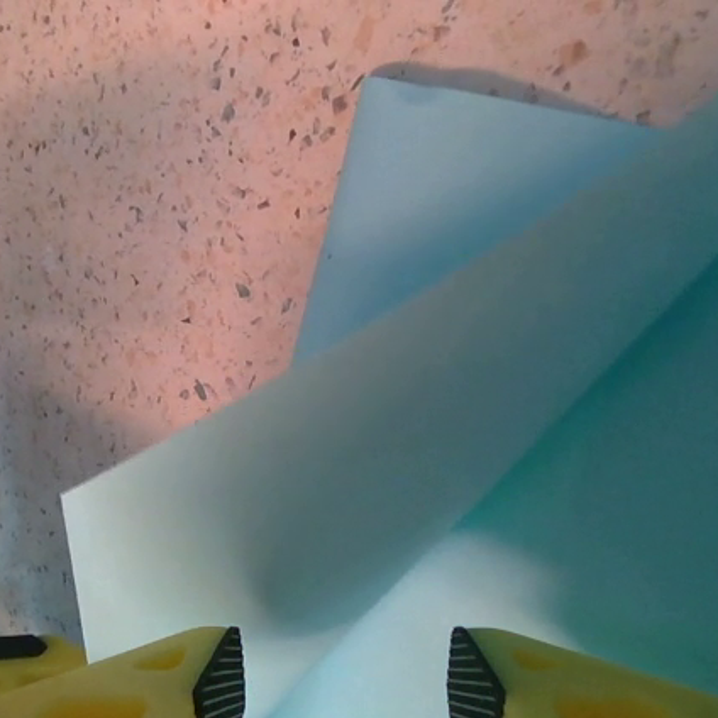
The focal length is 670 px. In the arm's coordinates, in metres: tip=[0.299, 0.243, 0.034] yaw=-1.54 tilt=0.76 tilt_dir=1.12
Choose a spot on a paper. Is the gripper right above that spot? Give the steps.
Paper: at (283, 515)
Going straight down, the gripper lands at: (445, 599)
Offset right in the picture ≈ -0.032 m
Offset up in the picture ≈ 0.010 m
Picture right, in the arm's axes = (cos(yaw), sin(yaw)) = (cos(-1.54), sin(-1.54)) = (0.031, -1.000)
Picture up, in the arm's axes = (-sin(yaw), cos(yaw)) = (1.000, 0.031)
Move = offset right × picture right + offset up × picture up = -0.032 × (0.031, -1.000) + 0.010 × (1.000, 0.031) = (0.009, 0.032) m
New position = tip + move = (0.299, 0.243) + (0.009, 0.032) = (0.308, 0.275) m
Length of the move = √(0.009² + 0.032²) = 0.033 m
Lined up (within 0.02 m)? 0.033 ≥ 0.02, so no
